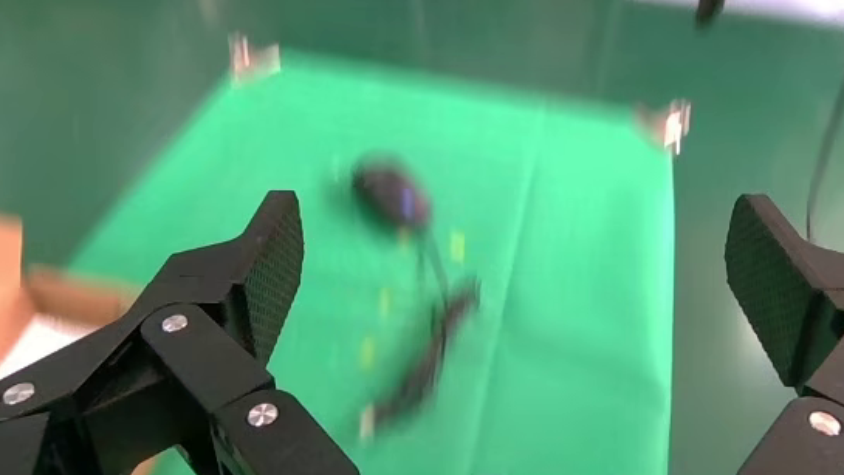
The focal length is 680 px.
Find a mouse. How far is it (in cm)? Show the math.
Pixel: (387, 187)
Edges: (374, 213), (410, 177)
Apparent size = √((410 - 374)² + (213 - 177)²) = 51 px
Physical size ≈ 5.4 cm
Distance from the camera = focal length × physical size / apparent size = 680 × 5.4 / 51 = 72.0 cm
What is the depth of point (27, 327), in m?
0.598
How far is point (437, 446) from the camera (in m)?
0.534
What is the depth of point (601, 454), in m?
0.533
